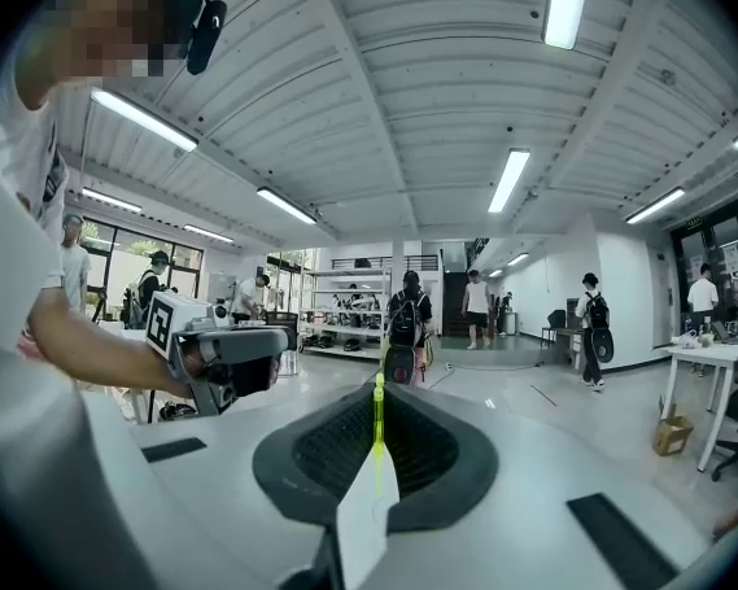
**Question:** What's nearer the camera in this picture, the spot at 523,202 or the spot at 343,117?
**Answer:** the spot at 343,117

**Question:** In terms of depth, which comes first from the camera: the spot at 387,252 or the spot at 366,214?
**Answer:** the spot at 366,214

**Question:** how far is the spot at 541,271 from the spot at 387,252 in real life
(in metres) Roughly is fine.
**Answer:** 4.2 meters

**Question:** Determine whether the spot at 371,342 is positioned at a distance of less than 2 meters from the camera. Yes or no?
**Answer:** no

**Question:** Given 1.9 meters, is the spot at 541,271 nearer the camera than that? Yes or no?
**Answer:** no

